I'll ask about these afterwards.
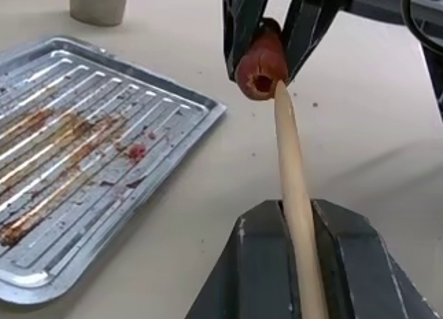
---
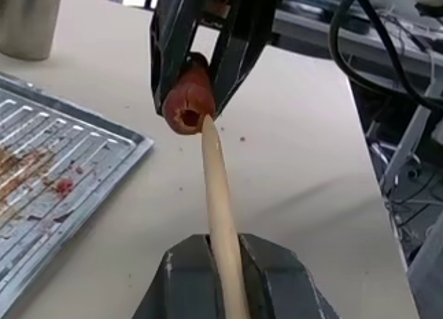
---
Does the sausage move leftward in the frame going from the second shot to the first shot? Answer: no
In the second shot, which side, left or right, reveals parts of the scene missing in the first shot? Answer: right
